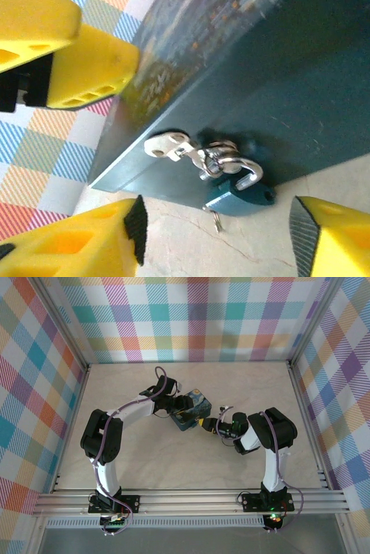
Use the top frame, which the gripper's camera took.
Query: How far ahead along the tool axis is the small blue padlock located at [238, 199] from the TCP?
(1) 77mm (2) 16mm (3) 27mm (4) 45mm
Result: (3) 27mm
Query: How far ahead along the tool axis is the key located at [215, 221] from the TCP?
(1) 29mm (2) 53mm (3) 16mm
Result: (2) 53mm
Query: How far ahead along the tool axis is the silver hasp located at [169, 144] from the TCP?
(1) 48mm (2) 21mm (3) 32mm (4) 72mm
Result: (2) 21mm
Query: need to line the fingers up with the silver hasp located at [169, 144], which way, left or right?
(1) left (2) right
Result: (1) left
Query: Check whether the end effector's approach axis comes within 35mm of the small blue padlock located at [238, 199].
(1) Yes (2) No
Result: (1) Yes
